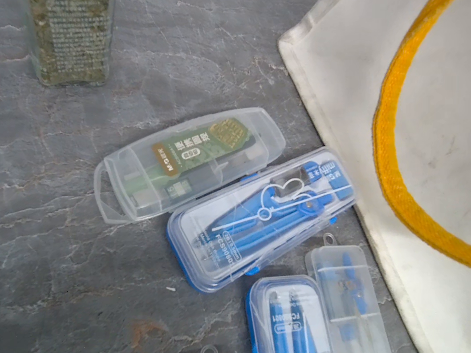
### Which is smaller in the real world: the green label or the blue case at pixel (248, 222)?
The green label.

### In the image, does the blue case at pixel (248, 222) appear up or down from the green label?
Down.

